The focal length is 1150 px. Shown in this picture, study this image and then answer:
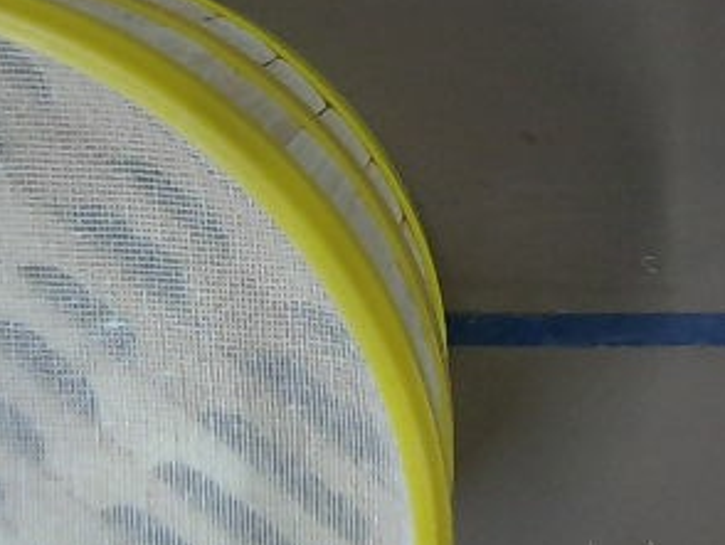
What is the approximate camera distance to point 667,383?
325mm

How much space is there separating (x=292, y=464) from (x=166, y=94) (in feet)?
0.30

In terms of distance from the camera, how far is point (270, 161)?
202mm

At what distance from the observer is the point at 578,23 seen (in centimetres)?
30.3

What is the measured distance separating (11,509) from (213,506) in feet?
0.15

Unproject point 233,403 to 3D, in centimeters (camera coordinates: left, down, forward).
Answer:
(2.8, 2.8, 24.9)

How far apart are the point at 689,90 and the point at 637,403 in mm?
91

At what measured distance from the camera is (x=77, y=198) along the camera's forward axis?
0.24 metres

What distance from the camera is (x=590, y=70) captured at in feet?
1.00

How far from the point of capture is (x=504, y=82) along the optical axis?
0.31 m

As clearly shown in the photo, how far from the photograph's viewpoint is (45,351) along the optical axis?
0.25 metres

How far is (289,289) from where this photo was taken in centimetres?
23.9

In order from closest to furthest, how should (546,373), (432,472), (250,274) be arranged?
(432,472) → (250,274) → (546,373)

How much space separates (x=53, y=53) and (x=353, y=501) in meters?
0.11

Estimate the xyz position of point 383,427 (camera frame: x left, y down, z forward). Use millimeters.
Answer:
(-5, 33, 244)

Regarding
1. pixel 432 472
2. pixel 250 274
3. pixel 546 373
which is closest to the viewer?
pixel 432 472

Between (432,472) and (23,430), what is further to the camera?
(23,430)

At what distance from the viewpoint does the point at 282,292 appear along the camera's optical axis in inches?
9.41

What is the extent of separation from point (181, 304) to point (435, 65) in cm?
10.8

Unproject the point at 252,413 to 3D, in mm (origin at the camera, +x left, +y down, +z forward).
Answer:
(23, 30, 249)

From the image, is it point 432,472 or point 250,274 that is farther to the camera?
point 250,274

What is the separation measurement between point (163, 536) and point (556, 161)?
0.14 meters
